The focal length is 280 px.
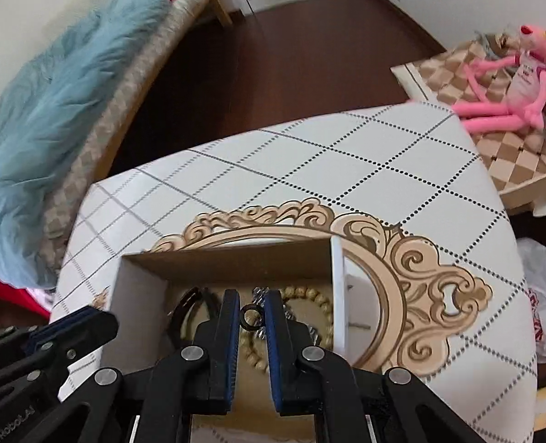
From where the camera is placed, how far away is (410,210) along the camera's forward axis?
22.9 cm

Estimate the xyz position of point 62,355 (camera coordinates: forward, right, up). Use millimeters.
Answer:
(102, -106, -69)

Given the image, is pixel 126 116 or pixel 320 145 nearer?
pixel 320 145

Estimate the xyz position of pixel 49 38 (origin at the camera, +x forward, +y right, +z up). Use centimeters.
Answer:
(147.6, -190.2, 163.9)

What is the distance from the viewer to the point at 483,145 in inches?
18.40

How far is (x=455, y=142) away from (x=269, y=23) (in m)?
1.826

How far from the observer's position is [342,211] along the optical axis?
25.1cm

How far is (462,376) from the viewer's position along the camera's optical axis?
15.1 cm

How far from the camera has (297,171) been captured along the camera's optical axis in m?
0.288

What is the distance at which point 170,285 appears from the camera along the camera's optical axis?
0.262 meters

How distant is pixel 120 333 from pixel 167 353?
0.053 metres

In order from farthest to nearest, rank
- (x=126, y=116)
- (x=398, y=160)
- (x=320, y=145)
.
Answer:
(x=126, y=116), (x=320, y=145), (x=398, y=160)

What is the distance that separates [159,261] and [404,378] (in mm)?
202

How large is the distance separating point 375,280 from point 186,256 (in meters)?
0.148

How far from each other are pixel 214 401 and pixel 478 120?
0.683 m

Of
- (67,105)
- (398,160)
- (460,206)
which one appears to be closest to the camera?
(460,206)

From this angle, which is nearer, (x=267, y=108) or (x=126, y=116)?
(x=126, y=116)

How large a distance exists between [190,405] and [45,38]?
9.613 ft

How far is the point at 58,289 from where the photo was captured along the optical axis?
32.7cm

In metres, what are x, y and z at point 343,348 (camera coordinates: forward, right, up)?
(0.132, 0.037, -0.065)

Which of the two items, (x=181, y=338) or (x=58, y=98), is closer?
(x=181, y=338)

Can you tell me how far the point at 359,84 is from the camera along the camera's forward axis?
996 mm

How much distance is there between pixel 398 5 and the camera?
3.594 feet
